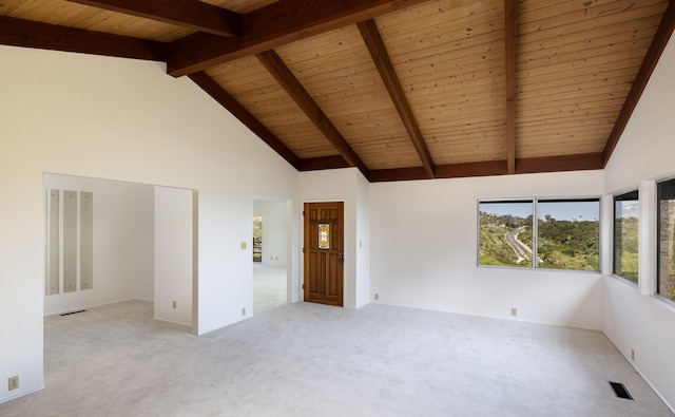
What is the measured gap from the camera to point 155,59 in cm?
421

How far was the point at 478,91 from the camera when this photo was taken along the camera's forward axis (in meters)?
4.19

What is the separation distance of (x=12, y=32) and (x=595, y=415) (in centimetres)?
613

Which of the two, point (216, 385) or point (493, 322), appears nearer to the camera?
point (216, 385)

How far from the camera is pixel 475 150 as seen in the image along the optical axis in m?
5.49

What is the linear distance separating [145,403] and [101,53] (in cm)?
362

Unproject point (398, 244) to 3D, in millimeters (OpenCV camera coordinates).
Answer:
(1183, 700, 6512)

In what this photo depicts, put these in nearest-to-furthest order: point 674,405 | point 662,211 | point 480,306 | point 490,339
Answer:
1. point 674,405
2. point 662,211
3. point 490,339
4. point 480,306

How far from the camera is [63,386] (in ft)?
10.7

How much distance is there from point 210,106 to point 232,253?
2.27 metres

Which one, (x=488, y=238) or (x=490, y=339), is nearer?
(x=490, y=339)

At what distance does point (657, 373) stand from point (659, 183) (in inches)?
73.8

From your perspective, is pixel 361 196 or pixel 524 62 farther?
pixel 361 196

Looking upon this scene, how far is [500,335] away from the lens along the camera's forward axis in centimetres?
480

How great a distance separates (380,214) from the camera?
673cm

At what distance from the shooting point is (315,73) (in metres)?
4.39

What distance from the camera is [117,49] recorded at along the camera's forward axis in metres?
3.81

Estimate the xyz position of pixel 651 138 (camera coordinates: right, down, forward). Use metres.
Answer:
(3.20, -0.71, 3.41)

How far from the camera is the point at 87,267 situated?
20.6 feet

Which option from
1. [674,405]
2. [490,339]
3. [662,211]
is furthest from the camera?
[490,339]

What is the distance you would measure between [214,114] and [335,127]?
6.18 ft

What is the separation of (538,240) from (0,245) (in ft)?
22.3

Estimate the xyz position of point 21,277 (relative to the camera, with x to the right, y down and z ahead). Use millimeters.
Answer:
(-2897, 629, 3061)
